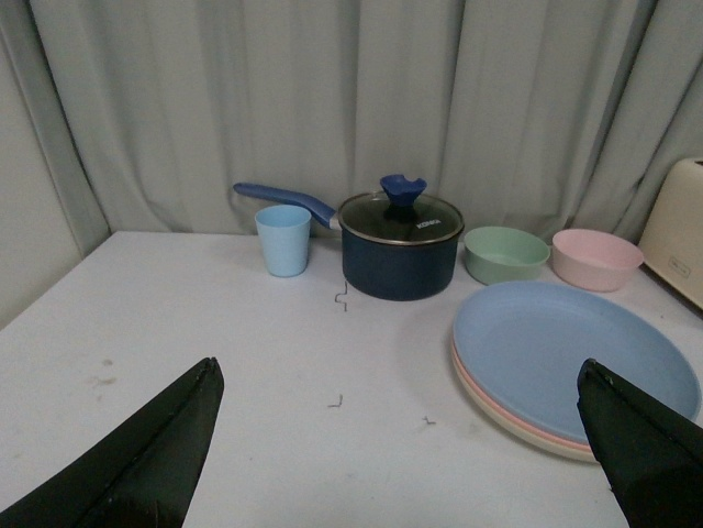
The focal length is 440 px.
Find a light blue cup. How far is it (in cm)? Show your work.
Location: (291, 220)
Opposite edges: (282, 205), (282, 276)
Apparent size = 276 - 205 = 71 px
Actual size ≈ 10.5 cm
Distance from the camera = focal length × actual size / apparent size = 440 × 10.5 / 71 = 65.1 cm
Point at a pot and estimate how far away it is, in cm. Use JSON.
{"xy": [401, 231], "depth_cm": 54.7}
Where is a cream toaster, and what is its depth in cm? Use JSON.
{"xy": [672, 237], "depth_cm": 60.3}
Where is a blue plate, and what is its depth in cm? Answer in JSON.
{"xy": [525, 334], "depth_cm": 49.7}
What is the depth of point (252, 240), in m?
0.726
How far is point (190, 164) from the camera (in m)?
0.643
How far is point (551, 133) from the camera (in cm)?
61.4
